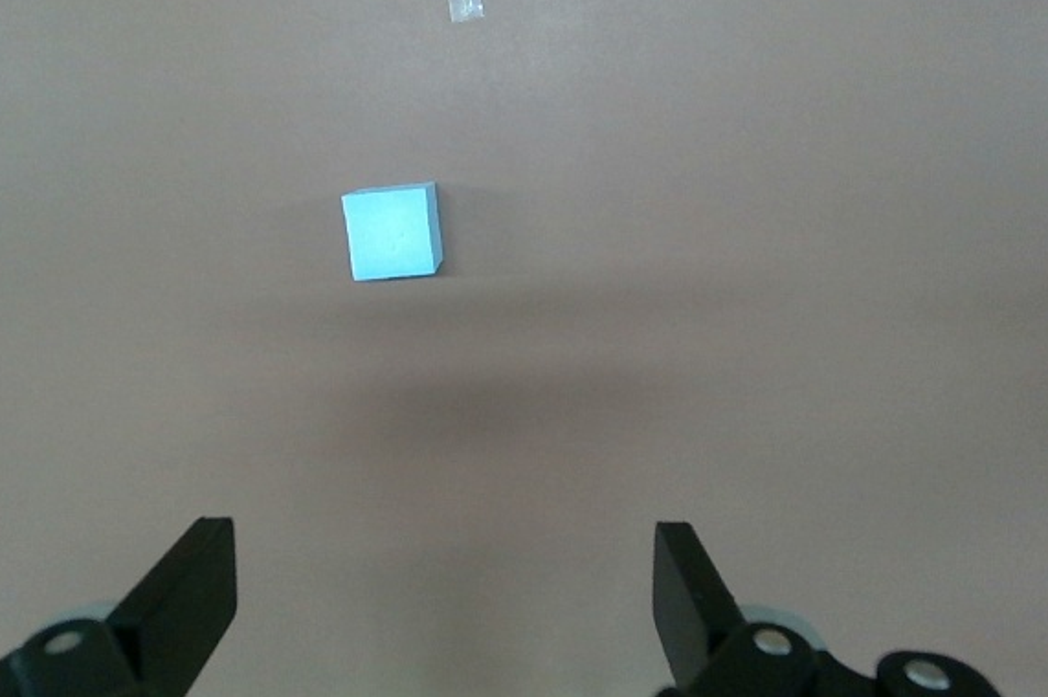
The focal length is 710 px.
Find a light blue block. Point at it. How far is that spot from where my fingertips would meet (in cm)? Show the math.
Where the fingertips would meet: pixel (447, 535), depth ≈ 16.4 cm
Light blue block: pixel (395, 232), depth ≈ 50.1 cm
Ahead = object depth − fingertip depth = 50.1 − 16.4 = 33.7 cm
Right of the fingertips ≈ -5.8 cm
Down from the fingertips ≈ -8.7 cm
Straight-line distance = √(ahead² + right² + down²) = √(33.7² + (-5.8)² + (-8.7)²) = 35.3 cm
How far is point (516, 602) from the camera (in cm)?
63.0
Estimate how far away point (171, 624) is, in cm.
12.1
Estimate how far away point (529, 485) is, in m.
0.605
